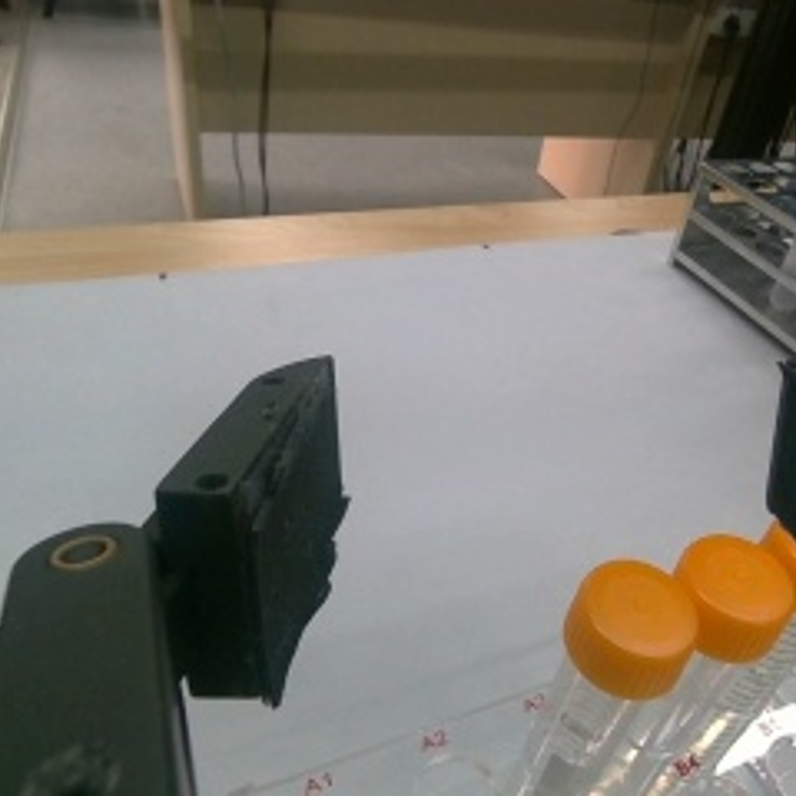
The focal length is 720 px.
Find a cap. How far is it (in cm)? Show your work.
Pixel: (631, 628)
Opposite edges: (601, 689), (660, 570)
Apparent span = √((660 - 601)² + (689 - 570)²) = 133 px
Real span ≈ 2.2 cm
Depth = focal length · real span / apparent span = 720 · 2.2 / 133 = 11.9 cm
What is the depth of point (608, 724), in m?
0.127
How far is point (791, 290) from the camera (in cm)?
41.8
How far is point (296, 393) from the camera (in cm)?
8.7
